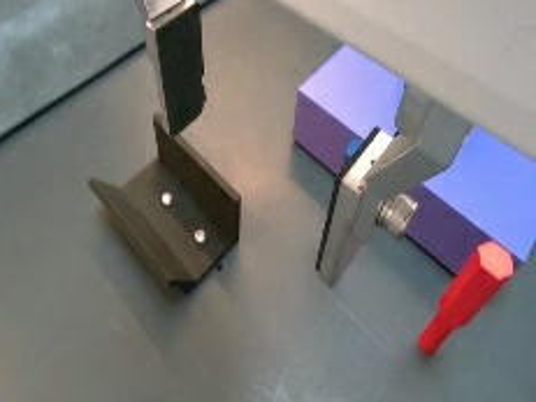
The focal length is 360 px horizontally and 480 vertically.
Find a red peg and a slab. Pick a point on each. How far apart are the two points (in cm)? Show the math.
Red peg: at (467, 300), depth ≈ 24.6 cm
Slab: at (342, 110), depth ≈ 35.7 cm
Offset across the image ≈ 14.1 cm
Depth offset = 35.7 − 24.6 = 11.1 cm
Total distance = √(offset across the image² + depth offset²) = √(14.1² + 11.1²) = 17.9 cm
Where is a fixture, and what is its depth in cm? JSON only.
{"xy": [170, 217], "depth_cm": 36.1}
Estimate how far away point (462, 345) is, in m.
0.31
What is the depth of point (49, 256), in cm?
34.8
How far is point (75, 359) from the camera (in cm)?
30.5
